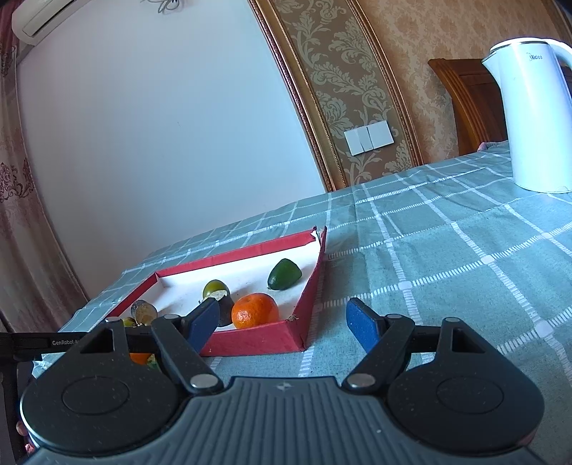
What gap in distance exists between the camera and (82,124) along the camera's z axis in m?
0.851

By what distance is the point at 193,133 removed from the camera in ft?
2.920

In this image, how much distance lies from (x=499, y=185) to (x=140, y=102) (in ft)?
3.783

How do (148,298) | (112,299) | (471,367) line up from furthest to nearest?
1. (112,299)
2. (148,298)
3. (471,367)

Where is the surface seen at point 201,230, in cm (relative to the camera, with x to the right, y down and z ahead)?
(-31.3, -3.2, 99.2)

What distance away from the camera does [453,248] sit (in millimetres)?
248

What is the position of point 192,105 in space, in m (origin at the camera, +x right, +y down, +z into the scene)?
(-0.332, -0.491, 0.860)

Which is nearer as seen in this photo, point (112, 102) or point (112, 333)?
point (112, 333)

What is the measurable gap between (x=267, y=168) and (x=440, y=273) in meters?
0.785

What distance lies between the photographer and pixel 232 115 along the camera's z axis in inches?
34.25

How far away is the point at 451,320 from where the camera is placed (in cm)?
8.1

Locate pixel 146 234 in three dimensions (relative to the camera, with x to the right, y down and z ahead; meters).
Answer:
(-0.558, -0.017, 0.992)

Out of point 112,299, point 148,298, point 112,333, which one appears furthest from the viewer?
point 112,299

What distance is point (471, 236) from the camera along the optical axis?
9.80 inches

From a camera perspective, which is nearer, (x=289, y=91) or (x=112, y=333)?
(x=112, y=333)

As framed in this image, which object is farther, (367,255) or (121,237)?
(121,237)

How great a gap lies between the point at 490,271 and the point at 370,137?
2.582 ft

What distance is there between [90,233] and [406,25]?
166.2 centimetres

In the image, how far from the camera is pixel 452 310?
0.567 feet

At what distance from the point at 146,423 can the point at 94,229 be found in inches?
48.57

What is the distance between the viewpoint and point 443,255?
0.245m

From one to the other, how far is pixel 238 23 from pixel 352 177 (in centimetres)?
73.2

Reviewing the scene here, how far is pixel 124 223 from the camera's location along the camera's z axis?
97.6cm
